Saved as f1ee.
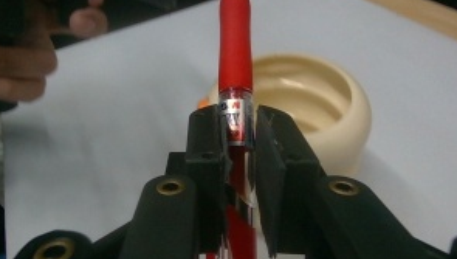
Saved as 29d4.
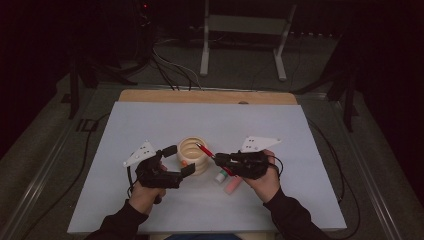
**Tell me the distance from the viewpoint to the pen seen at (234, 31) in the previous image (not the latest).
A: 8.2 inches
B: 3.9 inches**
B

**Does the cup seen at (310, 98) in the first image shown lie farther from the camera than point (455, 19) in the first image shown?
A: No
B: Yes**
A

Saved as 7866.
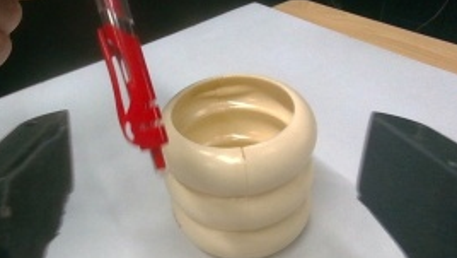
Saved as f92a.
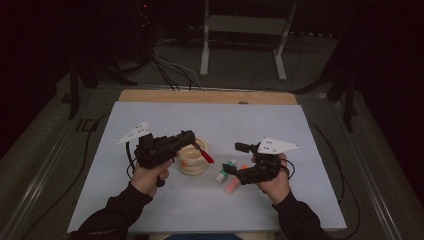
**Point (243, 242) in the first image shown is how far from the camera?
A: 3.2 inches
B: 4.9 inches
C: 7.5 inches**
A

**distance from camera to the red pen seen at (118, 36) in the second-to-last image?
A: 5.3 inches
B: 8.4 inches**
A

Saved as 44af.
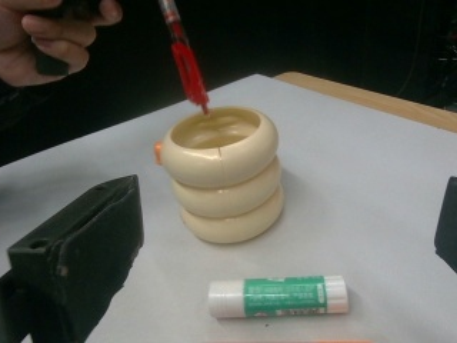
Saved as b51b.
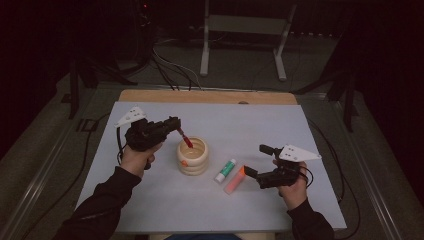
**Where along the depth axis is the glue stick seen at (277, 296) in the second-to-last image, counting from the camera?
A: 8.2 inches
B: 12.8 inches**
A

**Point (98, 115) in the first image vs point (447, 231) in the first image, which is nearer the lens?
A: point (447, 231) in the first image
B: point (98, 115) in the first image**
A

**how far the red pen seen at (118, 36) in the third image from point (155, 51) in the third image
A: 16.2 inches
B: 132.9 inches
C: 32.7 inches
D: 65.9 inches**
A

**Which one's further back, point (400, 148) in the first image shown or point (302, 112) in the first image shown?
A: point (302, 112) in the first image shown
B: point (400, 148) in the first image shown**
B

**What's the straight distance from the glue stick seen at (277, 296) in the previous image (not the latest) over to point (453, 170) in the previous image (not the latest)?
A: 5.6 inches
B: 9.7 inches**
B

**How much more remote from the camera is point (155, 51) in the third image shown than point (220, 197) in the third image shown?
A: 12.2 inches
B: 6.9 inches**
A

